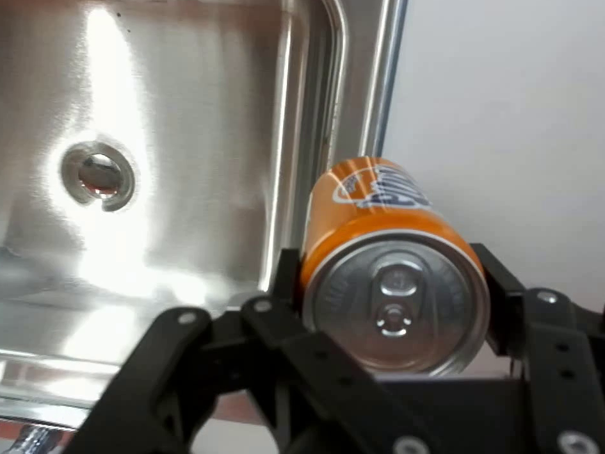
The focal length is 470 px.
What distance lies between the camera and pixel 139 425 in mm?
83

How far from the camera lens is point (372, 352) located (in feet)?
0.475

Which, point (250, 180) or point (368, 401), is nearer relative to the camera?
point (368, 401)

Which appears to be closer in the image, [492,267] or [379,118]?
[492,267]

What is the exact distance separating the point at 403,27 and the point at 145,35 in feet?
0.730

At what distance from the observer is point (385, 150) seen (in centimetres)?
28.6

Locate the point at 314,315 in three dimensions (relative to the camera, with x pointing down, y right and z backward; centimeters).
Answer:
(2.7, 0.4, -14.2)

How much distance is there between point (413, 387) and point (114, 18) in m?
0.385

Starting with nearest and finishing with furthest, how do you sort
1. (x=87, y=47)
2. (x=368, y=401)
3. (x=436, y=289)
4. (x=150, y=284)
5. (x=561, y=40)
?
1. (x=368, y=401)
2. (x=436, y=289)
3. (x=561, y=40)
4. (x=87, y=47)
5. (x=150, y=284)

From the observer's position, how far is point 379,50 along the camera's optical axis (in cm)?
26.1

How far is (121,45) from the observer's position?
1.253ft

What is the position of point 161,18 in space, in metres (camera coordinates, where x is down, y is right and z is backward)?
(-0.165, -0.112, -0.367)

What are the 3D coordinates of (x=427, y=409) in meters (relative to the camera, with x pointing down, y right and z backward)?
(0.034, 0.023, -0.088)

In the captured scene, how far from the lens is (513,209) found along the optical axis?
0.294 metres

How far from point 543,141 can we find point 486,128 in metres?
0.034

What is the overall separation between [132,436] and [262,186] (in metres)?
0.332

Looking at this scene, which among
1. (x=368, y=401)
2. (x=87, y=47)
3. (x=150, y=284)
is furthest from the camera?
(x=150, y=284)

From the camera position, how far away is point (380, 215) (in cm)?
14.0

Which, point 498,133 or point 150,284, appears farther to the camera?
point 150,284

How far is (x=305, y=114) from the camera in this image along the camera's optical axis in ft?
1.179

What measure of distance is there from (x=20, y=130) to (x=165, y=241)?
16.3 centimetres

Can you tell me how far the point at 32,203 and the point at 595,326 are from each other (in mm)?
471

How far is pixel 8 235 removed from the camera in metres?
0.457
